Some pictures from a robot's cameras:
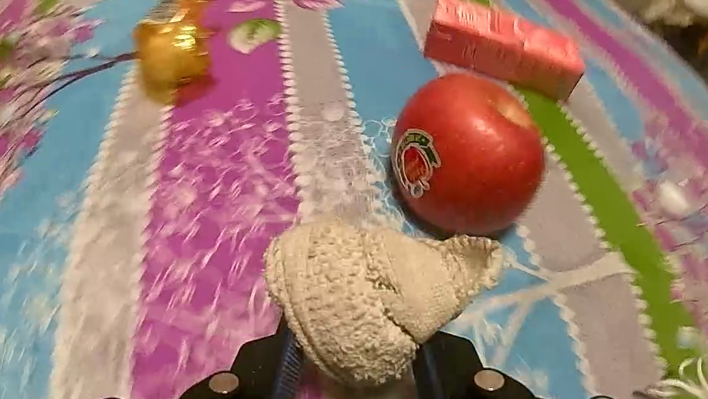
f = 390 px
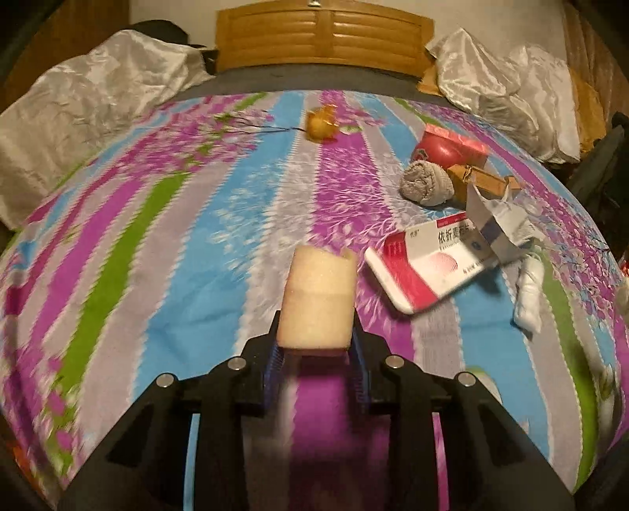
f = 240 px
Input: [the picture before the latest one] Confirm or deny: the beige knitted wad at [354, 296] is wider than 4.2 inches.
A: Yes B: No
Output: B
